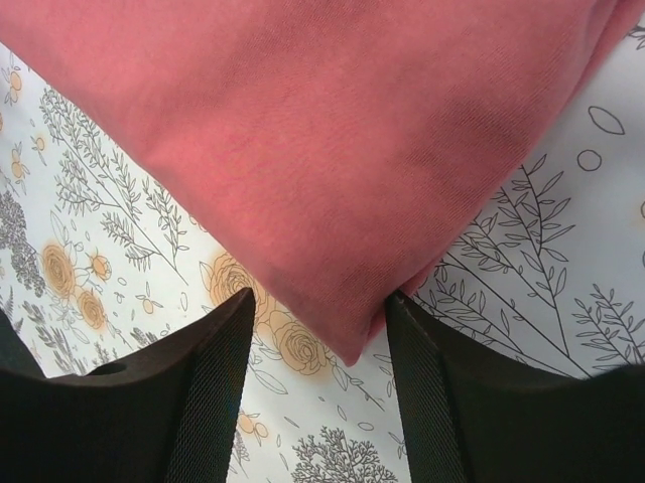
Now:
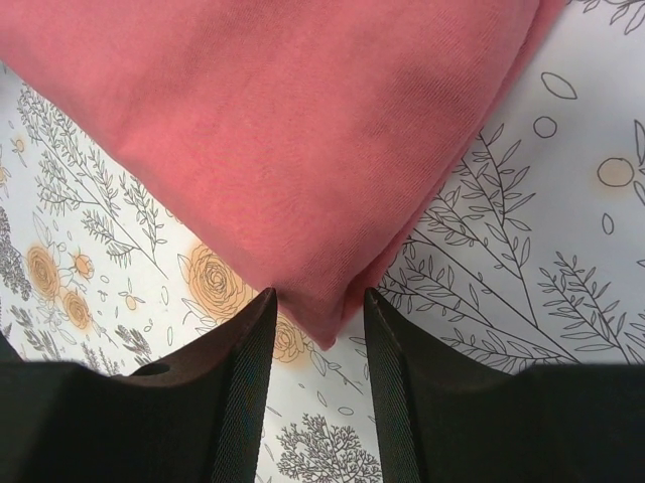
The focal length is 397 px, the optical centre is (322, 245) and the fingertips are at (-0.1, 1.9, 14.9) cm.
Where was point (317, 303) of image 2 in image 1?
[345, 320]
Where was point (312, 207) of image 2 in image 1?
[349, 228]
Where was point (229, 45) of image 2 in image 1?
[269, 61]
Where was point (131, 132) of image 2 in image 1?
[160, 140]
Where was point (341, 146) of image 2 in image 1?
[382, 170]
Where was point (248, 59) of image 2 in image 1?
[288, 76]
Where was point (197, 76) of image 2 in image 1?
[233, 90]
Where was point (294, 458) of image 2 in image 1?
[310, 469]
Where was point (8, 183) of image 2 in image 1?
[26, 180]
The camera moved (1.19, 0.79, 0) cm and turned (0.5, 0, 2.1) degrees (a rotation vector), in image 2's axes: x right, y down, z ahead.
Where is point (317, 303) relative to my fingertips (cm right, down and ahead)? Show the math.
Same point in image 1: (345, 320)
Lens distortion: small
Corrected for the turn = (345, 320) rotated by (-0.5, 0, -2.1) degrees = (348, 323)
Parallax in x = 348 - 317 = 31 px
Pixels from centre = 348 - 322 = 26 px
Depth = (focal length * move right - pixels from centre * move ahead) / parallax = (397 * 1.19 - 26 * 0) / 31 = (472.43 - 0) / 31 = 472.43 / 31 = 15.2 cm
Right of the camera = (x - centre x) * depth / focal length = (317 - 322) * 15.2 / 397 = -0.2 cm
Down from the camera = (y - centre y) * depth / focal length = (303 - 245) * 15.2 / 397 = 2.2 cm
From the fingertips = (right, down, depth) - fingertips = (-0.2, 2.2, 15.2) - (-0.1, 1.9, 14.9) = (-0.1, 0.3, 0.3) cm
Between the fingers? yes
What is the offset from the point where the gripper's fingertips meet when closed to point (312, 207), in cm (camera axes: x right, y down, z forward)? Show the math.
Same point in image 1: (349, 228)
Lens distortion: small
Corrected for the turn = (349, 228) rotated by (-0.5, 0, -2.1) degrees = (348, 230)
Parallax in x = 348 - 312 = 36 px
Pixels from centre = 348 - 322 = 26 px
Depth = (focal length * move right - pixels from centre * move ahead) / parallax = (397 * 1.19 - 26 * 0) / 36 = (472.43 - 0) / 36 = 472.43 / 36 = 13.1 cm
Right of the camera = (x - centre x) * depth / focal length = (312 - 322) * 13.1 / 397 = -0.3 cm
Down from the camera = (y - centre y) * depth / focal length = (207 - 245) * 13.1 / 397 = -1.3 cm
From the fingertips = (right, down, depth) - fingertips = (-0.3, -1.3, 13.1) - (-0.1, 1.9, 14.9) = (-0.2, -3.2, -1.8) cm
Between the fingers? no
